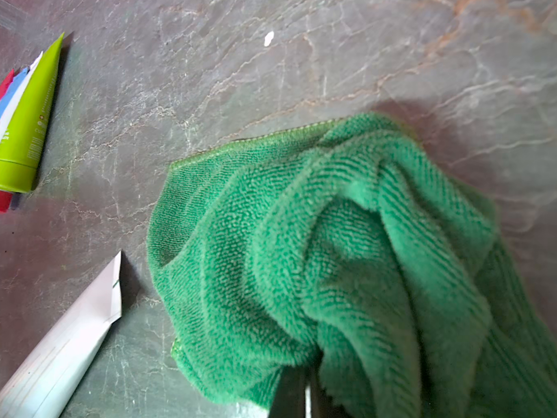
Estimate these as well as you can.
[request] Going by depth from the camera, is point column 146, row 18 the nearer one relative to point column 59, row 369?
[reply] No
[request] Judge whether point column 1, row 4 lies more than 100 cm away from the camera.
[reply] No
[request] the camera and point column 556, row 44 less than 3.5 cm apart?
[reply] No
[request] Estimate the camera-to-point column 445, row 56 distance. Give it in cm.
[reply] About 9.6 cm
